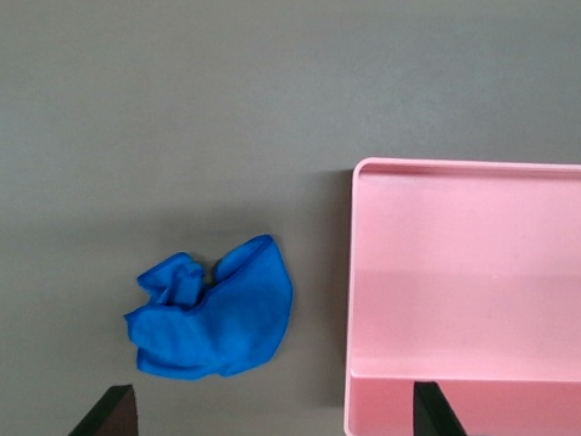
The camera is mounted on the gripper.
how long is the thing, the cloth
(Unit: mm) A rough figure will do.

170

How far is the pink opaque bin at [529, 288] away from the cloth at [196, 330] in mm? A rough figure will do.

336

The cloth: how wide in mm? A rough figure will do.

118

